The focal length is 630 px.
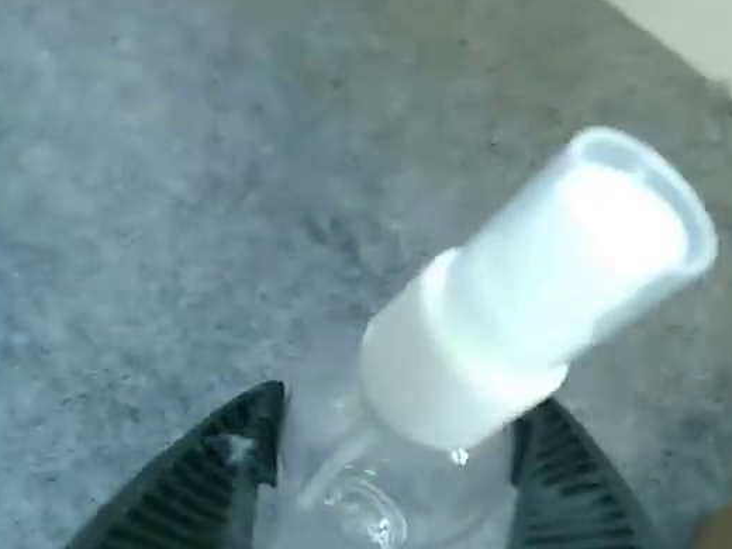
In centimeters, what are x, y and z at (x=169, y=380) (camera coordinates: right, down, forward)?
(-5.9, 3.2, 19.1)

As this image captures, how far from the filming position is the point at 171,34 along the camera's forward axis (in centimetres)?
26.0

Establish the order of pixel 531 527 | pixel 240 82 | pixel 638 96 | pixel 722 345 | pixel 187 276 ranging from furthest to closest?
pixel 638 96 → pixel 240 82 → pixel 722 345 → pixel 187 276 → pixel 531 527

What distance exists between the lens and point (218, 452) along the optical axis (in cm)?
9.8

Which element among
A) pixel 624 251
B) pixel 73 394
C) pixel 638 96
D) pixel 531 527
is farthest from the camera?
pixel 638 96

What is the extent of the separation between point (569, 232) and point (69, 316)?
17.5 centimetres

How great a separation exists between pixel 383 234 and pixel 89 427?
114 millimetres

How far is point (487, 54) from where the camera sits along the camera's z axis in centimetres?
28.5

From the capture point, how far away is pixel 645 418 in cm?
21.2

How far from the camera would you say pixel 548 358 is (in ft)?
0.234

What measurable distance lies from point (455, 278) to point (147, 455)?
0.453 ft

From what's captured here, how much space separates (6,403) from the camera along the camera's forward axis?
0.181 m

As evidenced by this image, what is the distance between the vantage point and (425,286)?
7.7 cm

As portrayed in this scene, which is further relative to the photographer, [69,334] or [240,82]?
[240,82]

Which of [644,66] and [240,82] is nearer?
[240,82]

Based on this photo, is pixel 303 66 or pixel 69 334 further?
pixel 303 66

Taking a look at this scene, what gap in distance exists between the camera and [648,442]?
20.8 centimetres

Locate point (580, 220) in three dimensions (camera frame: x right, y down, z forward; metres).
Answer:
(0.021, -0.005, 0.062)

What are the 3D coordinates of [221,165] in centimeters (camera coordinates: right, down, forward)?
(-5.3, -4.0, 23.3)

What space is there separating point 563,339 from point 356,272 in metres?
0.154

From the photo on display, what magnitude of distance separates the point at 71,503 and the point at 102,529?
10.9 cm

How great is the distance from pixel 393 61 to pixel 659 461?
0.186 m

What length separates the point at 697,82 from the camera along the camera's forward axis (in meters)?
0.301
